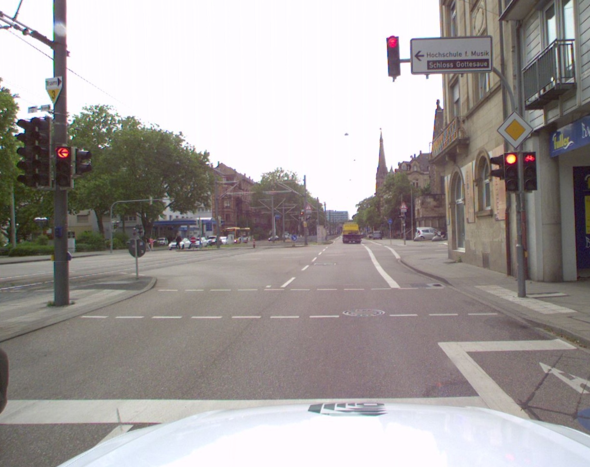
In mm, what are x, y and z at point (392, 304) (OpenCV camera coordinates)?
(1965, 1403, 9199)

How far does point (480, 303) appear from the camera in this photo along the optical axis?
9.09 meters

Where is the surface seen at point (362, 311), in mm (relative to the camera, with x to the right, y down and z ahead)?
(1263, 1407, 8483)

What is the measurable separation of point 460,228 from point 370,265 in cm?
441

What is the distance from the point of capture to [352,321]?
7597 mm

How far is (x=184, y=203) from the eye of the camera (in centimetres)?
7793

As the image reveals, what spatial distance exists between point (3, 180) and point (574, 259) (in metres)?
42.4

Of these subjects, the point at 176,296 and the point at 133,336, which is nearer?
the point at 133,336

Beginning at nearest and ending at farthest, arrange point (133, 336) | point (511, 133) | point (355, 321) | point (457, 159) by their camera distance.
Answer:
point (133, 336) < point (355, 321) < point (511, 133) < point (457, 159)

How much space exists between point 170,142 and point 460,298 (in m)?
71.9

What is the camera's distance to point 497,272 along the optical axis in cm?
1361

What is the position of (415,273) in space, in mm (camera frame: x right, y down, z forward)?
(4479, 1462, 16898)

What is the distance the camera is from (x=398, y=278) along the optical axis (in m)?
15.0

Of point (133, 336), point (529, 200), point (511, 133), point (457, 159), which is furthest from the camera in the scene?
point (457, 159)

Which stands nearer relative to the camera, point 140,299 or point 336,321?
point 336,321

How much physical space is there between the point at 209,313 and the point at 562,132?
9.11 m

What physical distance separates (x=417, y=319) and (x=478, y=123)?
10561 mm

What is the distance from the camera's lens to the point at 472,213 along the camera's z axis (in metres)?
16.7

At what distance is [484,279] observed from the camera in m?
12.6

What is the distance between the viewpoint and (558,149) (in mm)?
10943

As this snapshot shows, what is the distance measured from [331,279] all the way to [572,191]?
736 centimetres

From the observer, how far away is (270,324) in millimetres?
7618
